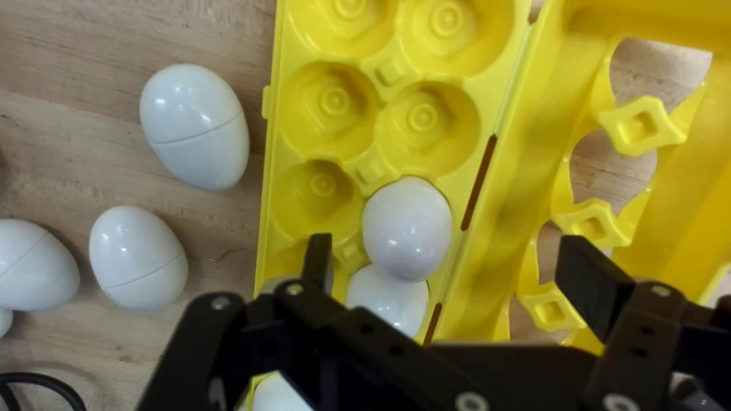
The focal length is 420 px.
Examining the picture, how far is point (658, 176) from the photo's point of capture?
0.20m

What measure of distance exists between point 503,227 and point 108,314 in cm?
26.7

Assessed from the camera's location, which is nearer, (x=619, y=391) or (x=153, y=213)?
(x=619, y=391)

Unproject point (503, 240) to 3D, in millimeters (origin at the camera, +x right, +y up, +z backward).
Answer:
(79, -20, -243)

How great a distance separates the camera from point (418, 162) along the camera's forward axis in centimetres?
21.5

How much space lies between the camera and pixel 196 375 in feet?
0.27

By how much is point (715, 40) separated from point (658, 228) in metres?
0.08

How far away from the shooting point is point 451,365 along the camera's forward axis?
7.8 cm

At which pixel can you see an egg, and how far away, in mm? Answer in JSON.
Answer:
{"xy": [406, 226], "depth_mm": 194}

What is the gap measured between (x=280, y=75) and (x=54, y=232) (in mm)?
188

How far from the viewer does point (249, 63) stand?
21.2 centimetres

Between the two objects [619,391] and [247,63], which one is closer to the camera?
[619,391]

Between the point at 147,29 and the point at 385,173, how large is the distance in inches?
5.38

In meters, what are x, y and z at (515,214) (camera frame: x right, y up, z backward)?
(0.083, -0.004, -0.236)

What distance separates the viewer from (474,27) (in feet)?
0.64

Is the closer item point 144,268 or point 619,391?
point 619,391

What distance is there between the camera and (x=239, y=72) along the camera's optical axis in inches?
8.42

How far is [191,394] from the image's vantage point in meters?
0.08
